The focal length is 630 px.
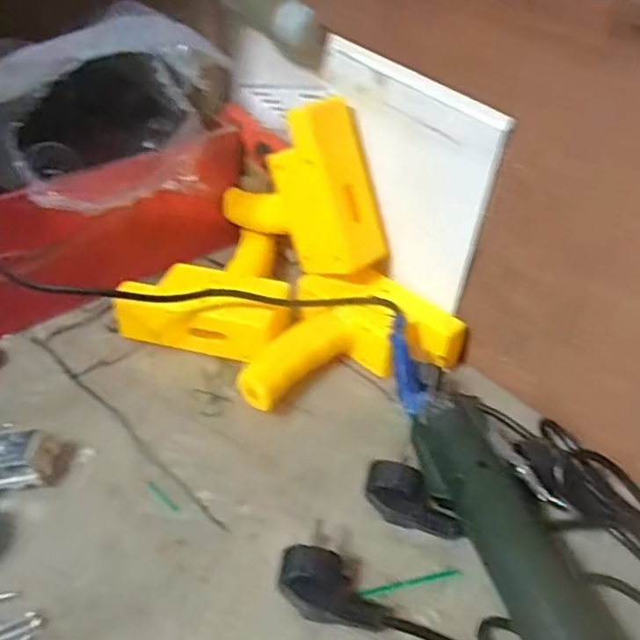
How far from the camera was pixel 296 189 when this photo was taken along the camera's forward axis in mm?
493

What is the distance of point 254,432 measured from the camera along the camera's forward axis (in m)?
0.445

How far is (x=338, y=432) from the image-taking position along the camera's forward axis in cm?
45.0

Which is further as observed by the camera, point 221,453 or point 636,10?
point 221,453

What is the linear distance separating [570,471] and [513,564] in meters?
0.090

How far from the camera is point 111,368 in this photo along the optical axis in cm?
49.0

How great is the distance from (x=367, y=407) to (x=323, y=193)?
16.2 centimetres

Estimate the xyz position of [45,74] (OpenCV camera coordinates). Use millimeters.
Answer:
(-172, -154, 398)

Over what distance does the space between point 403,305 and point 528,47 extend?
0.682 feet

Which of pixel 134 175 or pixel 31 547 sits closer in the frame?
pixel 31 547

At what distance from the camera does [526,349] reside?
1.501 ft

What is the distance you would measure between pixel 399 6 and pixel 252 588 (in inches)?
14.66

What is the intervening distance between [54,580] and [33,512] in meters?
0.052

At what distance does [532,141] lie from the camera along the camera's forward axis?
38.1 cm

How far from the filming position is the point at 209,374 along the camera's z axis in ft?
1.605

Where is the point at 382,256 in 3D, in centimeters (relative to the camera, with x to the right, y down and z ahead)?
(5.0, -5.1, 50.8)

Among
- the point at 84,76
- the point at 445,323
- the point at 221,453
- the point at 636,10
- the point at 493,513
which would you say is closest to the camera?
the point at 636,10

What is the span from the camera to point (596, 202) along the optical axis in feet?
1.221

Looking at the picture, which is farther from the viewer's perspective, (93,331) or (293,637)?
(93,331)

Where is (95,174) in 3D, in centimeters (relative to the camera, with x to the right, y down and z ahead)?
(-16.9, -10.9, 47.7)

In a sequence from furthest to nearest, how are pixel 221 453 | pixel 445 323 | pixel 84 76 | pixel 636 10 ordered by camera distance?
pixel 84 76 > pixel 445 323 > pixel 221 453 > pixel 636 10

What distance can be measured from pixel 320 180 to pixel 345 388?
15.6cm

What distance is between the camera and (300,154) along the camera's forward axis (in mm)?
470
